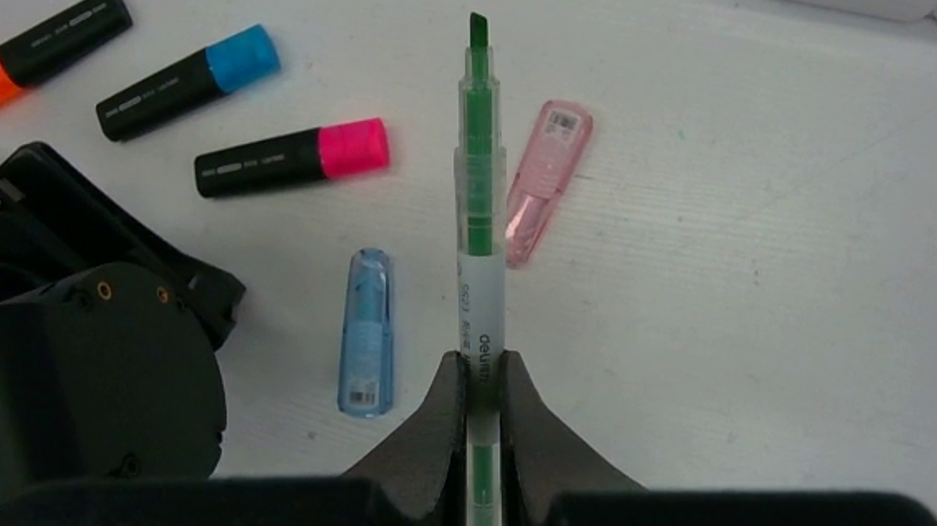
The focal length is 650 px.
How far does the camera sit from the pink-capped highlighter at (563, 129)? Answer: It's roughly 32 centimeters from the lens.
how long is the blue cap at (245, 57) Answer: Best guess, 3 centimeters.
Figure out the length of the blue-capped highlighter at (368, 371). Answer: 8 centimeters, roughly.
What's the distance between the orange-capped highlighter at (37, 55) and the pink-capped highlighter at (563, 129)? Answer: Roughly 29 centimeters in a straight line.
